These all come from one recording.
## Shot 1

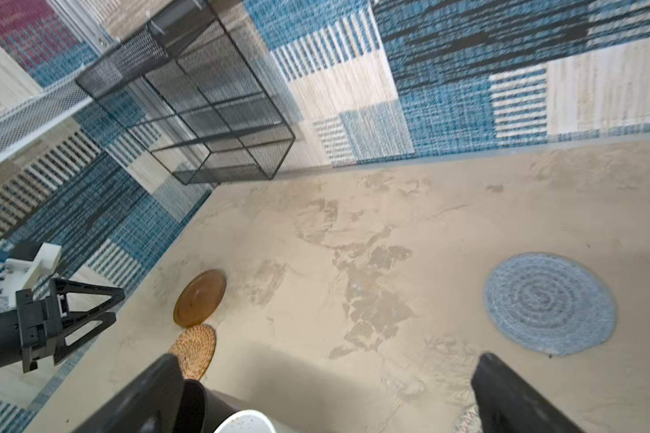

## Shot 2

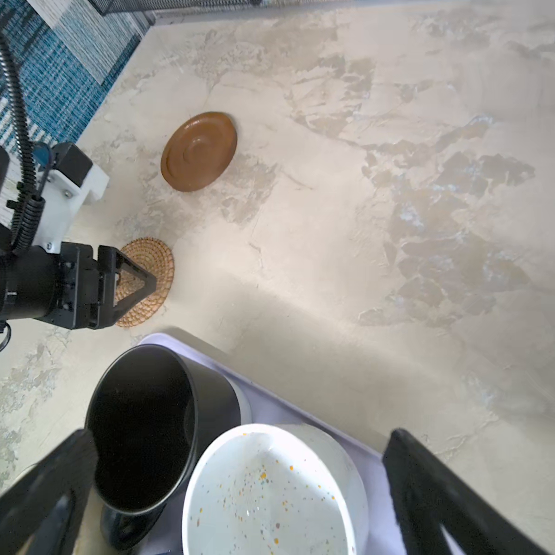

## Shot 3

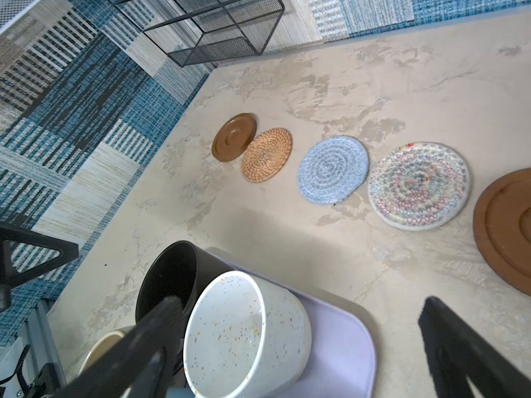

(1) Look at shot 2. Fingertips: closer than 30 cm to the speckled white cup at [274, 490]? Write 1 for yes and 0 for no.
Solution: 1
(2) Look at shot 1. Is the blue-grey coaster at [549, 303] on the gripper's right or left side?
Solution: right
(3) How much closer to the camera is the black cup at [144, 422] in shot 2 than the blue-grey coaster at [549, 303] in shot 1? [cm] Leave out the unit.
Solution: 5.9
